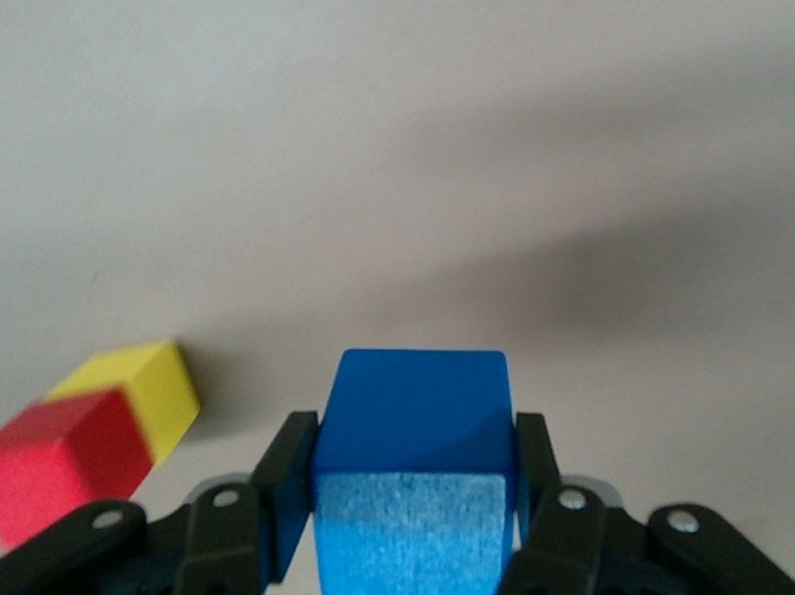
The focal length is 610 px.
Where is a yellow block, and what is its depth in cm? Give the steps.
Location: (150, 372)
Opposite edges: (92, 359), (194, 418)
Span in the image = sqrt((194 - 92)^2 + (418 - 359)^2) = 118 px
Physical span: about 6.5 cm
Depth = focal length * physical span / span in the image = 610 * 6.5 / 118 = 33.6 cm
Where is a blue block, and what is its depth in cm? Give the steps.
Location: (413, 466)
Opposite edges: (312, 475), (513, 475)
Span in the image = 513 - 312 = 201 px
Physical span: about 4.4 cm
Depth = focal length * physical span / span in the image = 610 * 4.4 / 201 = 13.4 cm
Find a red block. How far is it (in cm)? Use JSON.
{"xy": [70, 452], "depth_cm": 25.5}
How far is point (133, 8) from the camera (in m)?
0.30
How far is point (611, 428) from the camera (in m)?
0.36
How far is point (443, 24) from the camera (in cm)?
30.0
